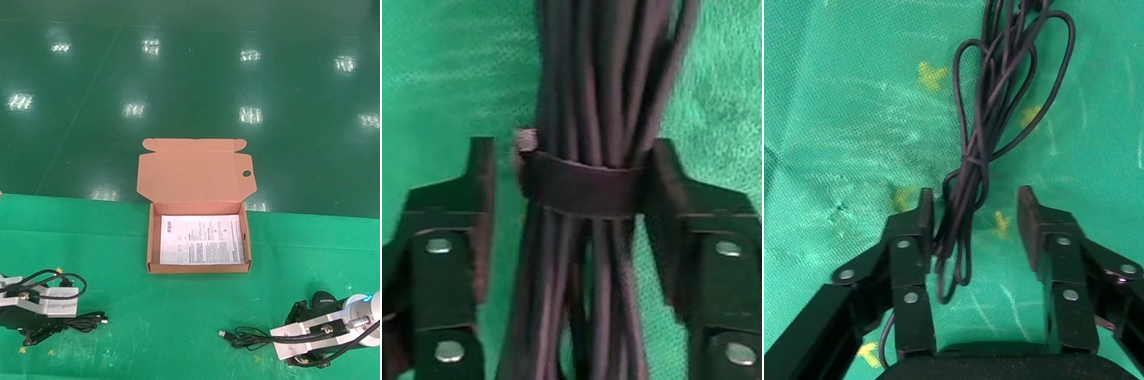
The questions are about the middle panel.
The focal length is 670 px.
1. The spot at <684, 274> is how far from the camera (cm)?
About 12.9 centimeters.
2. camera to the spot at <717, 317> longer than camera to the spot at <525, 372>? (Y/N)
N
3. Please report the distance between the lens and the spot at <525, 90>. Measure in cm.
It's about 16.9 centimeters away.
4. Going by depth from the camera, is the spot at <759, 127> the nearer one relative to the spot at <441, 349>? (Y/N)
N
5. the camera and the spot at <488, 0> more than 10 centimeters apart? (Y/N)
Y
